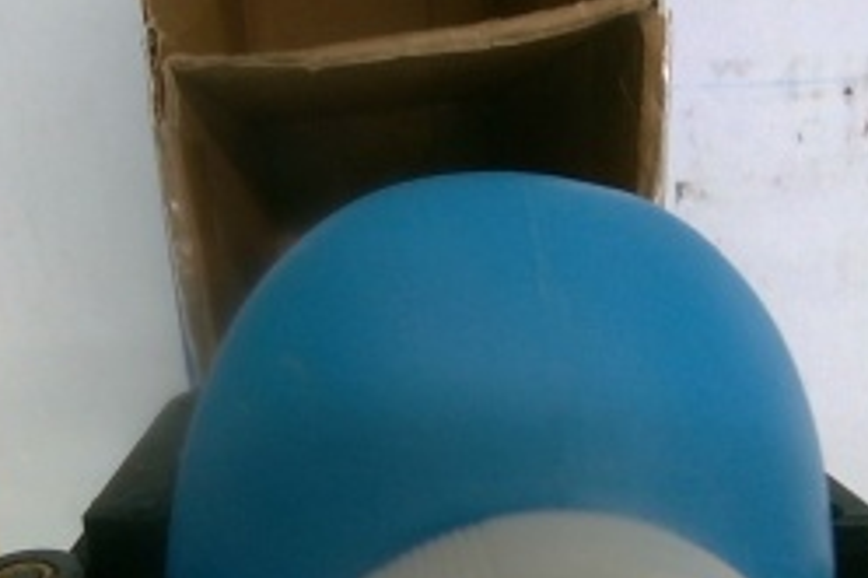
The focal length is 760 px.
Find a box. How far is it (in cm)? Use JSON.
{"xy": [274, 57], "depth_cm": 14.7}
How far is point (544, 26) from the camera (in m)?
0.148
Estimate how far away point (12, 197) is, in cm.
31.7
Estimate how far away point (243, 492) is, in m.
0.079
